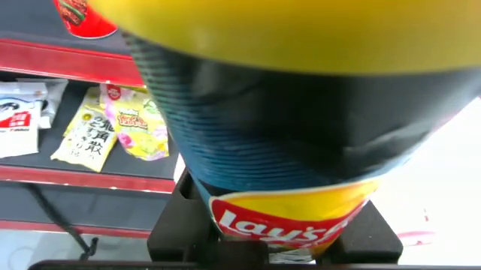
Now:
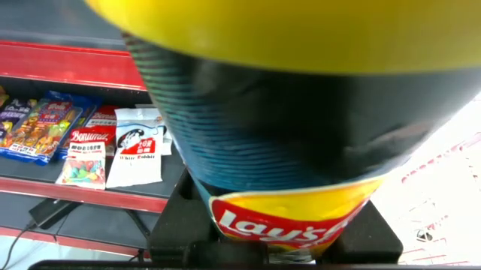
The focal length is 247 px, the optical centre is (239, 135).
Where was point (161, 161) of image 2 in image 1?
[40, 134]
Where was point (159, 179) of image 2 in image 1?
[35, 151]
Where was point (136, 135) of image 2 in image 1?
[9, 108]
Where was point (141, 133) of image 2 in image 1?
[16, 106]
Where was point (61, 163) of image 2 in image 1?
out of view
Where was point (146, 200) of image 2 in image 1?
[21, 171]
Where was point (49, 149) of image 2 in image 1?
out of view
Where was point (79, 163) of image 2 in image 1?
out of view
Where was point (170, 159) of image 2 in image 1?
[50, 132]
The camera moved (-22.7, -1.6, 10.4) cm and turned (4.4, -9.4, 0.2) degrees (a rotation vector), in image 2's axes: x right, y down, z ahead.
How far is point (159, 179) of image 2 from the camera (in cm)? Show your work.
Same point in image 1: (35, 151)
Lens distortion: small
With the camera's turn undone = (35, 151) rotated by (-4.4, 9.4, -0.2) degrees = (94, 168)
Shift in x = 94 - 159 = -65 px
Pixels from centre = 94 - 239 = -145 px
Depth = (focal length × move right - pixels from centre × move ahead) / shift = (247 × (-22.7) - (-145) × 10.4) / (-65) = (-5606.9 - (-1508)) / (-65) = -4098.9 / (-65) = 63.1 cm
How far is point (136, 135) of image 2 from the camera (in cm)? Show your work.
Same point in image 1: (9, 108)
Lens distortion: small
With the camera's turn undone = (9, 108) rotated by (-4.4, 9.4, -0.2) degrees = (76, 130)
Shift in x = 76 - 136 = -60 px
Pixels from centre = 76 - 239 = -163 px
Depth = (focal length × move right - pixels from centre × move ahead) / shift = (247 × (-22.7) - (-163) × 10.4) / (-60) = (-5606.9 - (-1695.2)) / (-60) = -3911.7 / (-60) = 65.2 cm
